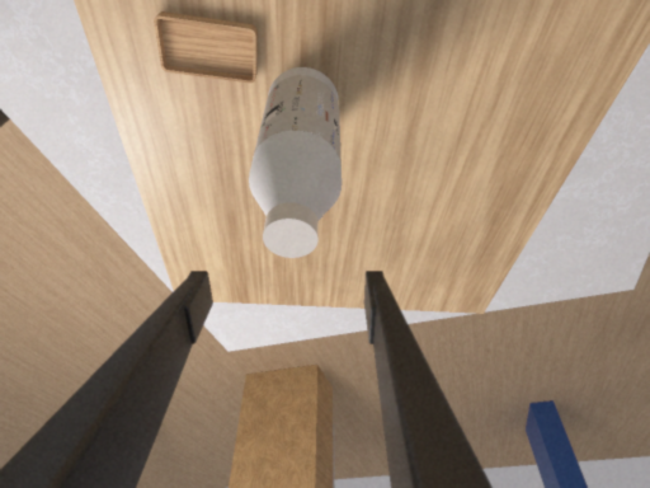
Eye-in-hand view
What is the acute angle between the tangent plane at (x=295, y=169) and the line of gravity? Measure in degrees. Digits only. 27
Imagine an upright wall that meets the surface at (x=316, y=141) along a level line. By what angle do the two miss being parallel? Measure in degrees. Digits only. 0
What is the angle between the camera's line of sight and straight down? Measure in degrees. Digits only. 46
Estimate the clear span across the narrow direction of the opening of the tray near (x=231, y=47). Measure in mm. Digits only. 35
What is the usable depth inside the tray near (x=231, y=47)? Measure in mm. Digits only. 8
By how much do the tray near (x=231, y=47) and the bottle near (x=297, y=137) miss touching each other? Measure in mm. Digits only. 13
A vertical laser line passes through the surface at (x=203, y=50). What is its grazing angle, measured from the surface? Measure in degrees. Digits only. 90
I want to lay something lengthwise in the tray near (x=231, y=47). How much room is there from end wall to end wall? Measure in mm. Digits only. 66
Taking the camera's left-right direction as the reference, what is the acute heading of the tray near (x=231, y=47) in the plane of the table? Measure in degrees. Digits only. 7
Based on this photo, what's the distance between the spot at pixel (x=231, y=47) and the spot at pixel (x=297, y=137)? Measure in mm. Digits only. 115
